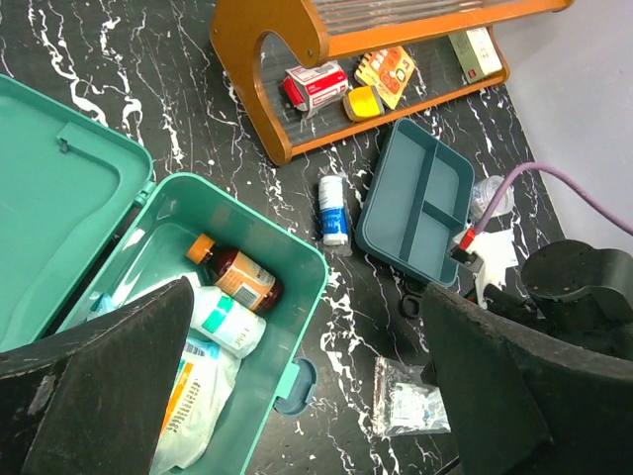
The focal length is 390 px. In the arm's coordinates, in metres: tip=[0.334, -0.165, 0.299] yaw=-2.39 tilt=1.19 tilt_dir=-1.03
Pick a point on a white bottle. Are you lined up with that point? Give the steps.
White bottle: at (221, 319)
Going straight down, the gripper lands at: (182, 325)
Offset right in the picture ≈ 0.027 m
Offset up in the picture ≈ 0.004 m
Picture right, in the arm's axes = (cos(yaw), sin(yaw)) = (cos(-2.39), sin(-2.39)) = (-0.731, -0.683)
Picture up, in the arm's axes = (-sin(yaw), cos(yaw)) = (0.683, -0.731)
Move = offset right · picture right + offset up · picture up = 0.027 · (-0.731, -0.683) + 0.004 · (0.683, -0.731) = (-0.017, -0.021) m
Target = tip + move = (0.334, -0.165) + (-0.017, -0.021) = (0.317, -0.186) m
Length of the move = √((-0.017)² + (-0.021)²) = 0.027 m
Lined up (within 0.02 m)? 0.027 ≥ 0.02, so no
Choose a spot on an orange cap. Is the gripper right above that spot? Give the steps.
Orange cap: at (199, 249)
Going straight down, the gripper lands at: (182, 325)
Offset right in the picture ≈ 0.004 m
Offset up in the picture ≈ 0.070 m
Picture right, in the arm's axes = (cos(yaw), sin(yaw)) = (cos(-2.39), sin(-2.39)) = (-0.731, -0.683)
Picture up, in the arm's axes = (-sin(yaw), cos(yaw)) = (0.683, -0.731)
Move = offset right · picture right + offset up · picture up = 0.004 · (-0.731, -0.683) + 0.070 · (0.683, -0.731) = (0.045, -0.054) m
Target = tip + move = (0.334, -0.165) + (0.045, -0.054) = (0.379, -0.219) m
Length of the move = √(0.045² + (-0.054)²) = 0.070 m
Lined up (within 0.02 m)? 0.070 ≥ 0.02, so no
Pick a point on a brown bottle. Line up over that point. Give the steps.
Brown bottle: at (240, 277)
Going straight down, the gripper lands at: (182, 325)
Offset right in the picture ≈ 0.044 m
Offset up in the picture ≈ 0.045 m
Picture right, in the arm's axes = (cos(yaw), sin(yaw)) = (cos(-2.39), sin(-2.39)) = (-0.731, -0.683)
Picture up, in the arm's axes = (-sin(yaw), cos(yaw)) = (0.683, -0.731)
Move = offset right · picture right + offset up · picture up = 0.044 · (-0.731, -0.683) + 0.045 · (0.683, -0.731) = (-0.001, -0.063) m
Target = tip + move = (0.334, -0.165) + (-0.001, -0.063) = (0.333, -0.228) m
Length of the move = √((-0.001)² + (-0.063)²) = 0.063 m
Lined up already (within 0.02 m)? 0.063 ≥ 0.02, so no
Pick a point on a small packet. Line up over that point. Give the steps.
Small packet: at (407, 405)
Going straight down, the gripper lands at: (182, 325)
Offset right in the picture ≈ 0.272 m
Offset up in the picture ≈ -0.090 m
Picture right, in the arm's axes = (cos(yaw), sin(yaw)) = (cos(-2.39), sin(-2.39)) = (-0.731, -0.683)
Picture up, in the arm's axes = (-sin(yaw), cos(yaw)) = (0.683, -0.731)
Move = offset right · picture right + offset up · picture up = 0.272 · (-0.731, -0.683) + (-0.090) · (0.683, -0.731) = (-0.260, -0.120) m
Target = tip + move = (0.334, -0.165) + (-0.260, -0.120) = (0.074, -0.285) m
Length of the move = √((-0.260)² + (-0.120)²) = 0.286 m
Lined up already (within 0.02 m)? 0.286 ≥ 0.02, so no
